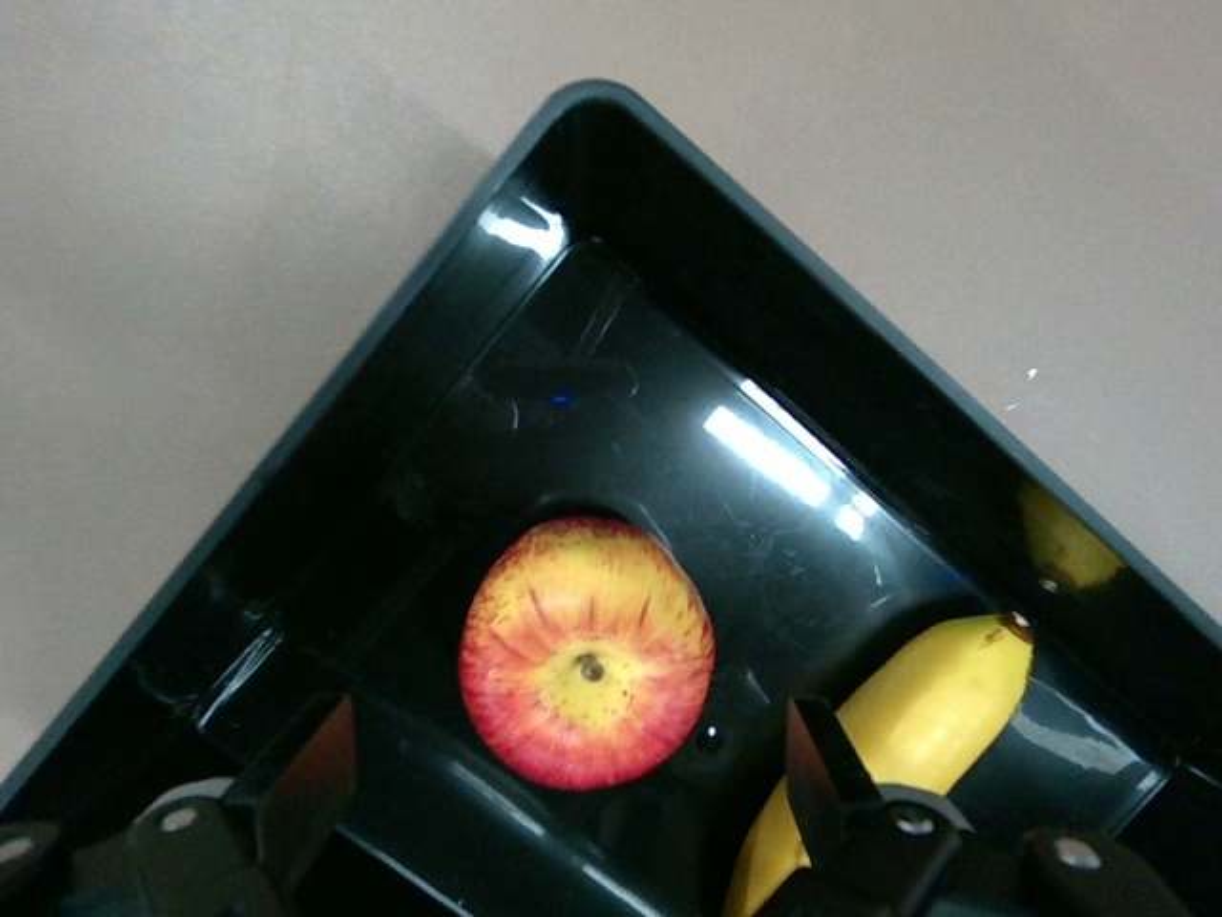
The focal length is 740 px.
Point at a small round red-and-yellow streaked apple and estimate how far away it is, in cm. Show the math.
Pixel: (587, 635)
Endpoints: (491, 749), (676, 564)
Size in pixels = sqrt((676 - 491)^2 + (749 - 564)^2) = 262 px
Real size ≈ 7.1 cm
Distance = focal length * real size / size in pixels = 740 * 7.1 / 262 = 20.1 cm
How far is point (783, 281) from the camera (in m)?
0.168
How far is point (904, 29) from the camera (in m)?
0.245
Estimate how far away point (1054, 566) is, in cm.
20.4
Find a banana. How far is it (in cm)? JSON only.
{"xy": [927, 715], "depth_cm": 23.4}
